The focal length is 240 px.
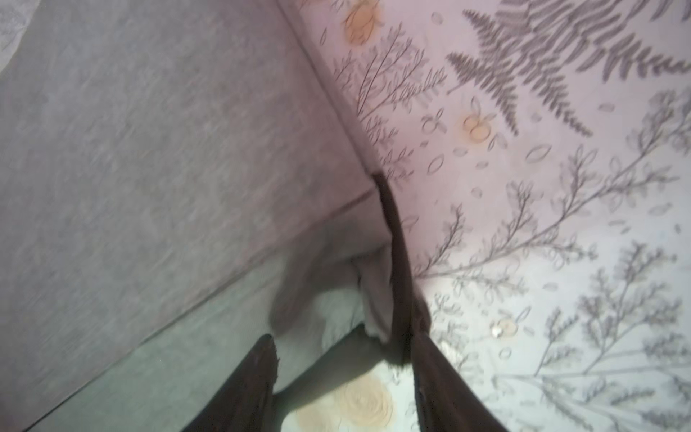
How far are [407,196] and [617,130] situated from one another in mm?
92

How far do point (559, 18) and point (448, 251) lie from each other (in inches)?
4.31

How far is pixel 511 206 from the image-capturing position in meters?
0.12

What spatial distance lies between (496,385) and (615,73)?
14.9 centimetres

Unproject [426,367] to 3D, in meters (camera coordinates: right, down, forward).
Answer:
(0.028, 0.046, 0.078)

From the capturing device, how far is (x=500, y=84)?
0.12 m

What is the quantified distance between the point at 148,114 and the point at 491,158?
0.529ft

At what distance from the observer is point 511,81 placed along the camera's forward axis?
0.12m

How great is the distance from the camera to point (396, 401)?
0.15m

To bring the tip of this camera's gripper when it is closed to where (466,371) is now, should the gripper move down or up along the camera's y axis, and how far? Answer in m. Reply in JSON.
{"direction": "down", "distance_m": 0.031}

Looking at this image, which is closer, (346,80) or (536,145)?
(536,145)

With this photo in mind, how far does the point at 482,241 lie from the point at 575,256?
0.128ft

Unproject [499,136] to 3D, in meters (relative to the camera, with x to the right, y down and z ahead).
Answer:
(0.077, -0.035, 0.118)

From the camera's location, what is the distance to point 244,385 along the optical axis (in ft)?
0.23

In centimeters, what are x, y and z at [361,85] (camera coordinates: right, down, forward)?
(1.1, -6.7, 13.6)

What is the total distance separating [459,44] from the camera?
0.12m

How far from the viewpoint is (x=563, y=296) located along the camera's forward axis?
0.12 metres

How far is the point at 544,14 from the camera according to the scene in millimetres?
109

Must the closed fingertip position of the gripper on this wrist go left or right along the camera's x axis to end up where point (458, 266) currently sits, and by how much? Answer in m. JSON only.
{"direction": "right", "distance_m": 0.062}

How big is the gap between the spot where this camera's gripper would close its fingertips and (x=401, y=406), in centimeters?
8.7

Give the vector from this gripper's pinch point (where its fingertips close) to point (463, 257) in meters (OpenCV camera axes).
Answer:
(0.064, -0.029, 0.034)

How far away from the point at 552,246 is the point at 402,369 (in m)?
0.10

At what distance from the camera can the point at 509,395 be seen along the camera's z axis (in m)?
0.13
